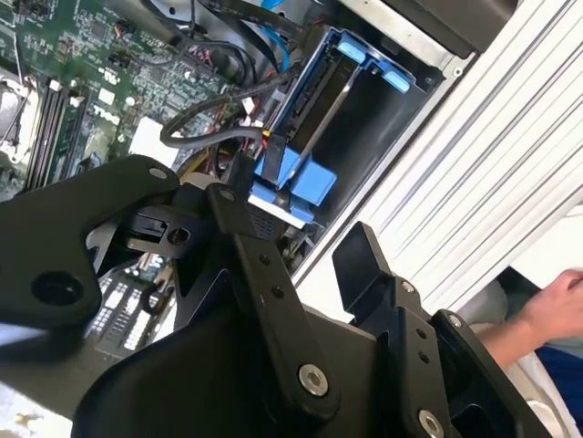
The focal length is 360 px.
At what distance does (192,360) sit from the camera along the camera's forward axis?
0.218ft

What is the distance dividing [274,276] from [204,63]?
0.30 m

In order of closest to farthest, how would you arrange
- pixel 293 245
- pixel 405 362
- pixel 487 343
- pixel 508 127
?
1. pixel 405 362
2. pixel 293 245
3. pixel 508 127
4. pixel 487 343

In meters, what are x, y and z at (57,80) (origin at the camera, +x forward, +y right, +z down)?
(0.343, -0.224, -0.131)

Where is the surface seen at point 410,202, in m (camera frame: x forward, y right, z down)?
(0.422, 0.140, -0.018)

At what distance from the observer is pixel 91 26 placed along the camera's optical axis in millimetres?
325

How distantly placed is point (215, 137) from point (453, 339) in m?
0.14

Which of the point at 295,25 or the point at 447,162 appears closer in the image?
the point at 295,25

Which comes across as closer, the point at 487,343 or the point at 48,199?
the point at 48,199

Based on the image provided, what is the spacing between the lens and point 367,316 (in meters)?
0.12

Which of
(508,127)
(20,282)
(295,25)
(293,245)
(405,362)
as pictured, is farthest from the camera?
(508,127)

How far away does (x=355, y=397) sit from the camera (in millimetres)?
74

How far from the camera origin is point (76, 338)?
6.1 cm

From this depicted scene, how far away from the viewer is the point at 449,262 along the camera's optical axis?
462 millimetres

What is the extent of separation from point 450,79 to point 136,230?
179 millimetres

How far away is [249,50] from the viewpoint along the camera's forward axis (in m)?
0.34

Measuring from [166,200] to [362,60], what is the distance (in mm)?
149

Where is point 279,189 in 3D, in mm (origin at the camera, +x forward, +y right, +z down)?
(252, -8, -20)

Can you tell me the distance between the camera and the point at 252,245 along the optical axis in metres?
0.09

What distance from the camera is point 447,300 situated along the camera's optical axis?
49.8 cm

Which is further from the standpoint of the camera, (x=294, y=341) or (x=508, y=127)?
(x=508, y=127)

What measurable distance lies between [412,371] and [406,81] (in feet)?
0.56

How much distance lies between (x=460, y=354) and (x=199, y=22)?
0.34 meters
